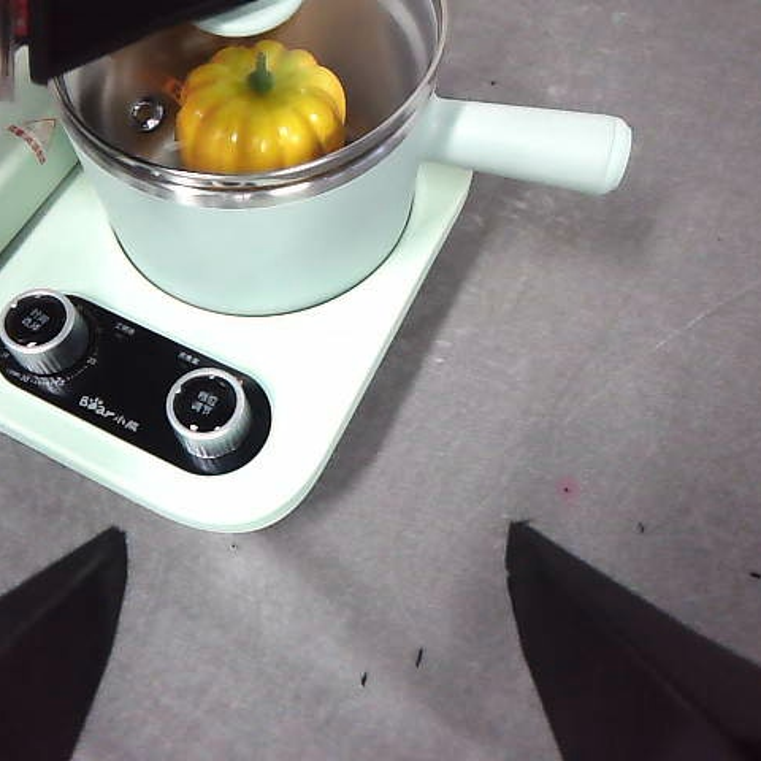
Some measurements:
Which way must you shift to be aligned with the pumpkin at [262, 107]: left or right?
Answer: left
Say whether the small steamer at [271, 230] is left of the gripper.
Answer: Yes.
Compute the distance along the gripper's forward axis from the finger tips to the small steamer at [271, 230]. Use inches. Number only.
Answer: 6.9
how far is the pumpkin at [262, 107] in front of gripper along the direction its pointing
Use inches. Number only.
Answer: 9.3
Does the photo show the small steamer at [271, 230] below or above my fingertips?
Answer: Above.
